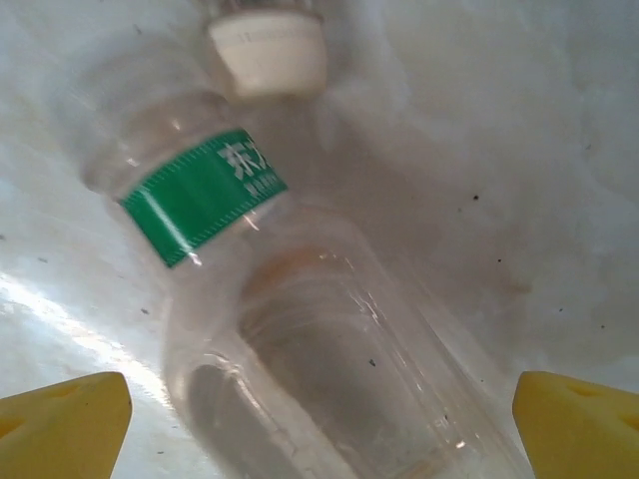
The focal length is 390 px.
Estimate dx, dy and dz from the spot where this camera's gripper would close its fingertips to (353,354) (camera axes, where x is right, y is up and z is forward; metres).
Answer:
(0.011, -0.003, 0.041)

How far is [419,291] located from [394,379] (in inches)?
1.27

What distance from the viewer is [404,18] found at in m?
0.127

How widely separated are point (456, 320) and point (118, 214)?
12.1 cm

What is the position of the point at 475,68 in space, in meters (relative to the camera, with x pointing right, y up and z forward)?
(0.052, 0.058, 0.129)

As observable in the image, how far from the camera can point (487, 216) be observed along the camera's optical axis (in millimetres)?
135

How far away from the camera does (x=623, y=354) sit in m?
0.141

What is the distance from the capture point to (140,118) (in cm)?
12.7

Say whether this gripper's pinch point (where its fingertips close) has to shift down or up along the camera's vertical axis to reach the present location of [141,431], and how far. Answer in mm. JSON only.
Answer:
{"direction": "down", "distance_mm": 31}

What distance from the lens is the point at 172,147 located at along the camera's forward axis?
0.088 meters

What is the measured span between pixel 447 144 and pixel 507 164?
0.022m

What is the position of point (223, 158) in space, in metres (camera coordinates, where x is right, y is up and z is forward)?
(-0.022, 0.020, 0.090)

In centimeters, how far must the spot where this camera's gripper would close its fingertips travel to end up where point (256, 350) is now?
4.2

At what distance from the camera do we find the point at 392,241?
0.441 feet

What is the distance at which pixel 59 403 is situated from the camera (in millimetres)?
73

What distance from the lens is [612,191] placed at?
0.443ft

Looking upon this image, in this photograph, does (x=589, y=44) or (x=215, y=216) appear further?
(x=589, y=44)

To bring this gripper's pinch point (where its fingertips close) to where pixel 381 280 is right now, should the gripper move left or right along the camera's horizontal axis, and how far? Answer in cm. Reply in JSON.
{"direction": "right", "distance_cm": 2.1}

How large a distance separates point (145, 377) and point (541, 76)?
17.0cm

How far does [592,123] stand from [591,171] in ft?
0.053

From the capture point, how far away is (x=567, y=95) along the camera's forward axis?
13.1 centimetres

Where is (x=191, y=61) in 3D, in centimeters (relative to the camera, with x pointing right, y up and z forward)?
(-4.2, 5.9, 12.6)

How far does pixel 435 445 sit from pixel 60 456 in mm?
120
